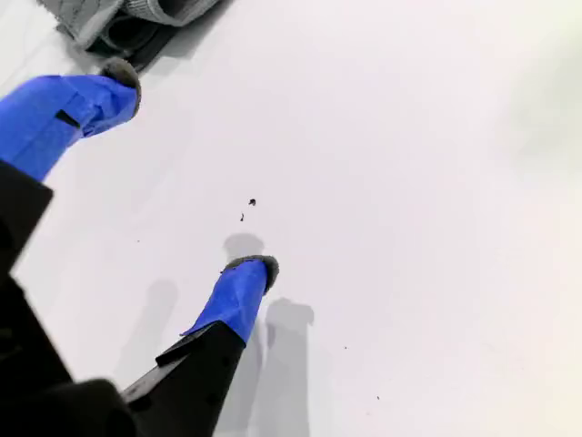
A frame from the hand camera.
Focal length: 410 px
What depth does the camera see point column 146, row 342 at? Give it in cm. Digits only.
18.3
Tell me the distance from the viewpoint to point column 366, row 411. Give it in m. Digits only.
0.133
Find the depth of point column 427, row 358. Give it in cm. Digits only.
12.9
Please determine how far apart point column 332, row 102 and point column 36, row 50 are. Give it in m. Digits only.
0.310
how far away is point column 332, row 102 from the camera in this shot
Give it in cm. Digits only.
17.9
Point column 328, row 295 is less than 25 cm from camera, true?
yes
